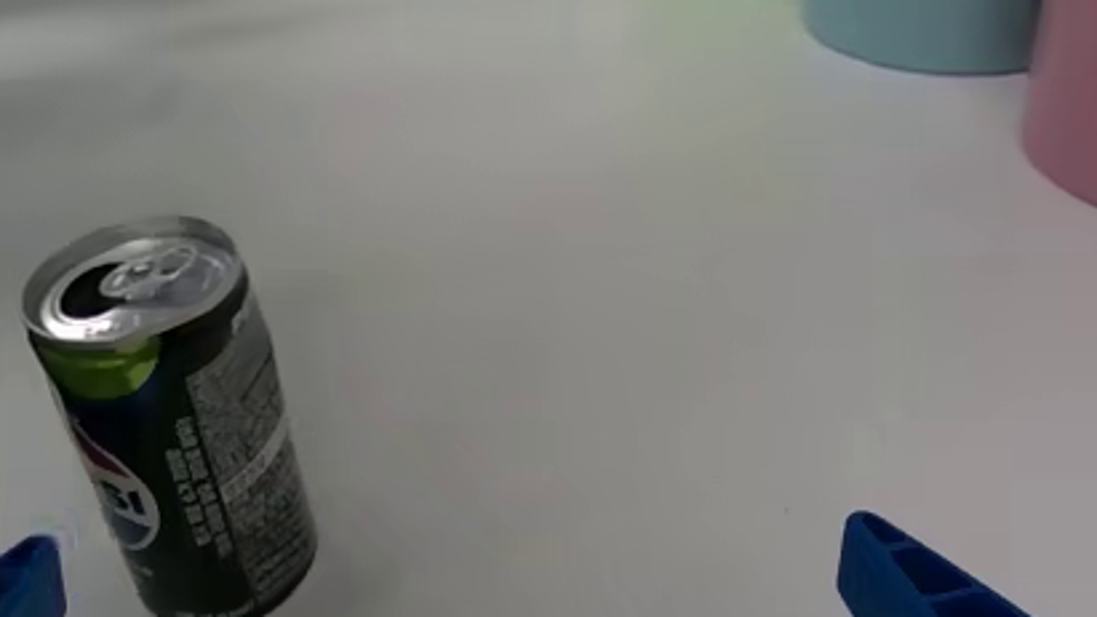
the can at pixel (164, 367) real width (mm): 51
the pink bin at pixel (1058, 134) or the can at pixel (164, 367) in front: can
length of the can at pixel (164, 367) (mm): 112
